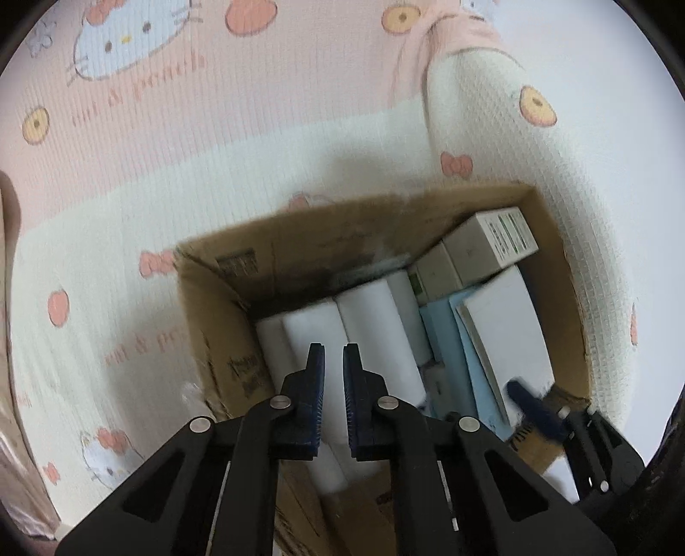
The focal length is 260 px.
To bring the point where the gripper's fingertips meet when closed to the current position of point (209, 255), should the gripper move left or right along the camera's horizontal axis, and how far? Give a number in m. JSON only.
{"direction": "left", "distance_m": 0.065}

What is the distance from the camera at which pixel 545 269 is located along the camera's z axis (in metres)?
0.206

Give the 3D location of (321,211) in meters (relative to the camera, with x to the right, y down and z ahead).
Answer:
(-0.009, -0.037, 0.127)

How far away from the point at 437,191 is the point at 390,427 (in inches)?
5.21

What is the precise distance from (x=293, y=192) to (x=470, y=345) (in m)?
0.272

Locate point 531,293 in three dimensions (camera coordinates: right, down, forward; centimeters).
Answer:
(20.4, 0.8, 22.7)

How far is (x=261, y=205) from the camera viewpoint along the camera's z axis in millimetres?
312

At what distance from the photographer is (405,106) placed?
30.7 centimetres

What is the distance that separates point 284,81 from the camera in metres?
0.256

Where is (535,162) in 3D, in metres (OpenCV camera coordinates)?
(0.200, -0.127, 0.192)

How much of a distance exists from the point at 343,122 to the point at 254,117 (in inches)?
4.82

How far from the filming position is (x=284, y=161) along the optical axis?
315 mm

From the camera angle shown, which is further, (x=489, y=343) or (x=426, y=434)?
(x=489, y=343)

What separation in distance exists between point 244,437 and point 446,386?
220 mm

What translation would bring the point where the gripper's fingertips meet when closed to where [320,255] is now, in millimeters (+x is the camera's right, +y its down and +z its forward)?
(-13, -55, 45)

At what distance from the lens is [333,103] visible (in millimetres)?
295

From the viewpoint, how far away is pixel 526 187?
18.9 cm

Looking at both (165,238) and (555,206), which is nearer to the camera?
(555,206)

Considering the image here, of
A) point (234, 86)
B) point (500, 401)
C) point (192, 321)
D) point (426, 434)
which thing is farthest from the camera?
point (234, 86)

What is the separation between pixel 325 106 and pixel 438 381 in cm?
36.3

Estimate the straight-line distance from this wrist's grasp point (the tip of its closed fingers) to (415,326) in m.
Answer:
0.155

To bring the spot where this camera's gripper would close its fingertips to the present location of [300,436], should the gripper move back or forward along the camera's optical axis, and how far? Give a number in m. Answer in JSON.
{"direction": "back", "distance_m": 0.064}

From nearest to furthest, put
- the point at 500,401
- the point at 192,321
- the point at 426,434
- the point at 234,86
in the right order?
the point at 426,434, the point at 192,321, the point at 500,401, the point at 234,86

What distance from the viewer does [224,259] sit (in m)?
0.129

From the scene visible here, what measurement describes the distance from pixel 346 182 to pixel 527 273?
0.253 m

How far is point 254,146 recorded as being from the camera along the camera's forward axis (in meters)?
0.305

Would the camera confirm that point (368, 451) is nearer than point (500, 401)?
Yes
